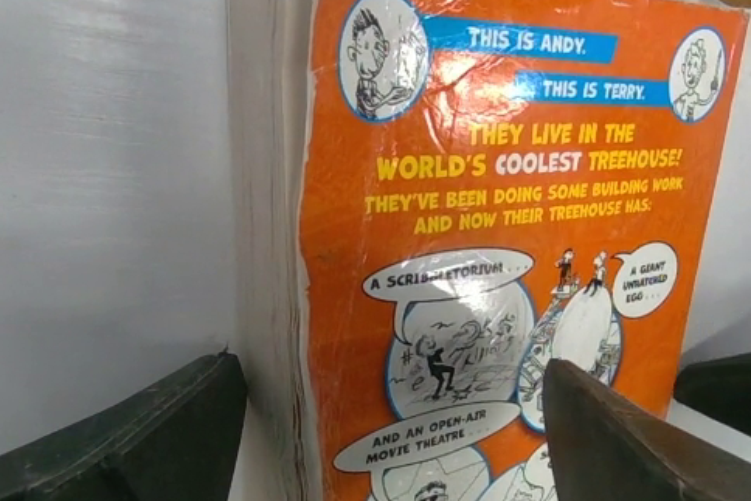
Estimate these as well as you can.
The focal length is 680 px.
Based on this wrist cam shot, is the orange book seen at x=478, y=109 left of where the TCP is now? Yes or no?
No
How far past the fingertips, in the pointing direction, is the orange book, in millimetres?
32
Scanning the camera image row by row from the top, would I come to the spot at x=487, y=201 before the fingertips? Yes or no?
Yes
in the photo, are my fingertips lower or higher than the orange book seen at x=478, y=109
Lower
